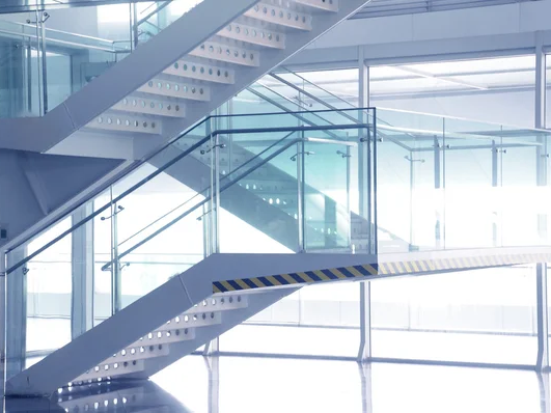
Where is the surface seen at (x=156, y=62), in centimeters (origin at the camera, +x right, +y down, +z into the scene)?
(-94, -114, 765)

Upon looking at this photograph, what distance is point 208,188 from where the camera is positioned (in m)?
7.84

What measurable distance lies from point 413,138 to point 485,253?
4.72 feet

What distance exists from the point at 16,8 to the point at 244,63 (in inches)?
82.6

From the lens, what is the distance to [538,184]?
365 inches

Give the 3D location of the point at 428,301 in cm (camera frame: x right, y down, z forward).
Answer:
(198, 123, 1252)

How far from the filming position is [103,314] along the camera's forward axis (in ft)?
28.0

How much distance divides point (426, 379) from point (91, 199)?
4018mm

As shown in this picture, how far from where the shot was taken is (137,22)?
8.03 m

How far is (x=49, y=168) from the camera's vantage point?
9.64 metres

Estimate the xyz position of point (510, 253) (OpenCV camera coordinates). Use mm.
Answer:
(2214, 446, 9100)

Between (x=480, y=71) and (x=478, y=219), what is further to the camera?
(x=480, y=71)

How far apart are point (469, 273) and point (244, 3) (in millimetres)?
6428

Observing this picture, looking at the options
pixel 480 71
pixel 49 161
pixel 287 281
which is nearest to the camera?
pixel 287 281

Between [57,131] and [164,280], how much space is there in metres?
1.54

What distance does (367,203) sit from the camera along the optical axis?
24.2ft

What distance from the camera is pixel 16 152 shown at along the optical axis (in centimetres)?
958

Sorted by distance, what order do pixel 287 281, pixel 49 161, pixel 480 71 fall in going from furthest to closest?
pixel 480 71
pixel 49 161
pixel 287 281

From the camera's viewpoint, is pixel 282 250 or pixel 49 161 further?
pixel 49 161

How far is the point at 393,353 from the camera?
11825 mm

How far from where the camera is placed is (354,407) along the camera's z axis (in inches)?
333

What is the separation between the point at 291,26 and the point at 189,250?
81.7 inches

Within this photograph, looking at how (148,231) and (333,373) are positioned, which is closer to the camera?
(148,231)
